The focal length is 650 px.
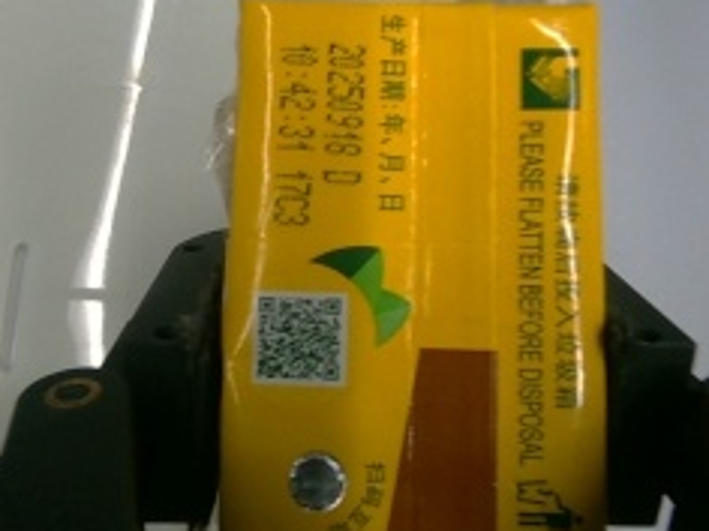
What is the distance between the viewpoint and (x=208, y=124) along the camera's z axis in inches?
7.09

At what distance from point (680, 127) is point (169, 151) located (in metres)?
0.14

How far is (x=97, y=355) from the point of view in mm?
174

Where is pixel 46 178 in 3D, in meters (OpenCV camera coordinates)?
(-0.087, -0.025, 0.178)

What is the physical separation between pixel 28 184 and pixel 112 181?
2.4 centimetres

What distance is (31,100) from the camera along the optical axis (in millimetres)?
180

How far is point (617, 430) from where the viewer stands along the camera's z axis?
77 mm

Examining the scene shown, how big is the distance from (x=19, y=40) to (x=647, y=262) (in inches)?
7.37

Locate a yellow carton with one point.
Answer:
(413,316)

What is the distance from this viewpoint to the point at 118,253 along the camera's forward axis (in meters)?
0.18

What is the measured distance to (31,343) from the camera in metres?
0.17

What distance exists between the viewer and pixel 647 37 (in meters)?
0.18

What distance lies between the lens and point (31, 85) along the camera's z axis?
0.592ft

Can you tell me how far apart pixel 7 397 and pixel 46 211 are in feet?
0.17

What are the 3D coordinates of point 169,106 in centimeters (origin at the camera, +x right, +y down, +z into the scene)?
(-5.2, -4.5, 18.0)
